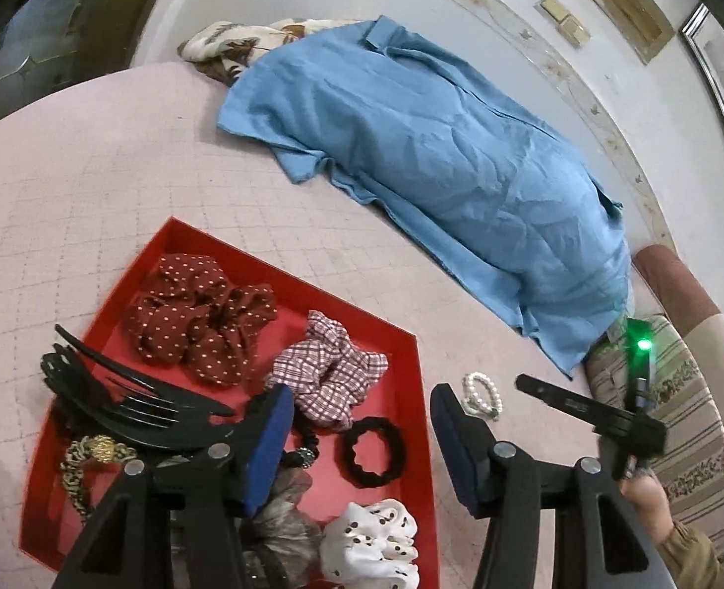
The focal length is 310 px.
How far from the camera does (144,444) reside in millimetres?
95

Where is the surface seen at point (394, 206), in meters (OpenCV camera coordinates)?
(0.055, -0.149, 0.503)

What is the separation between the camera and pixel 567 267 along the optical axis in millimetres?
534

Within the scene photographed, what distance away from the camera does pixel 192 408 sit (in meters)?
0.131

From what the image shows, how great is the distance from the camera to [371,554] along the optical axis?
11.1 centimetres

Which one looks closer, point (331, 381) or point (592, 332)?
point (331, 381)

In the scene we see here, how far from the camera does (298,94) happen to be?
15.98 inches

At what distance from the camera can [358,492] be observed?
0.179m

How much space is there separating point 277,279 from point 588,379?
93.8cm

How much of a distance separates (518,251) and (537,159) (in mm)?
213

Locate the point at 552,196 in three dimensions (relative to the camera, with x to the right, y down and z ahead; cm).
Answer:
(36.8, -19.5, 48.5)

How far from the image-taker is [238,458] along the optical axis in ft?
0.225

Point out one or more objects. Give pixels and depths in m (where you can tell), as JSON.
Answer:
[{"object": "dark red dotted scrunchie", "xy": [197, 320], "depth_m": 0.157}, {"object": "striped cushion", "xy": [698, 425]}, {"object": "red tray", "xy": [417, 375], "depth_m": 0.250}, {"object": "grey furry scrunchie", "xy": [276, 530], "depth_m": 0.110}, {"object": "bead", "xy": [303, 456], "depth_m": 0.157}, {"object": "checked scrunchie", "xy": [330, 375], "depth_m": 0.212}]

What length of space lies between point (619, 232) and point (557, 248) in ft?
1.082

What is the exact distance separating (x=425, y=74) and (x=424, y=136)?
0.244 m

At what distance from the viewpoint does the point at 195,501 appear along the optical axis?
0.050 meters

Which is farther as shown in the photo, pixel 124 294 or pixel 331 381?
pixel 331 381

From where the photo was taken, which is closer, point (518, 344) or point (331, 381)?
point (331, 381)
